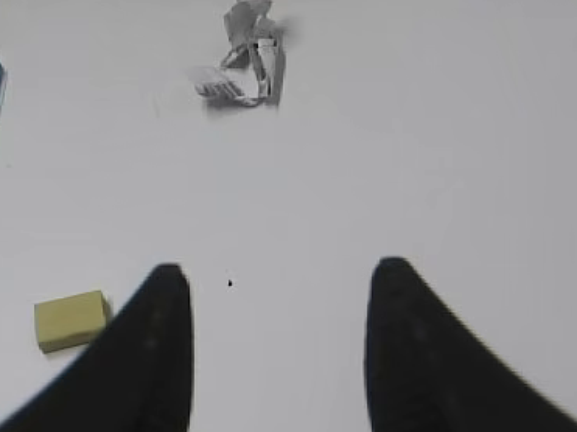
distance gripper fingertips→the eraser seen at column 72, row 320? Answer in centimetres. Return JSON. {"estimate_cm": 25.7}
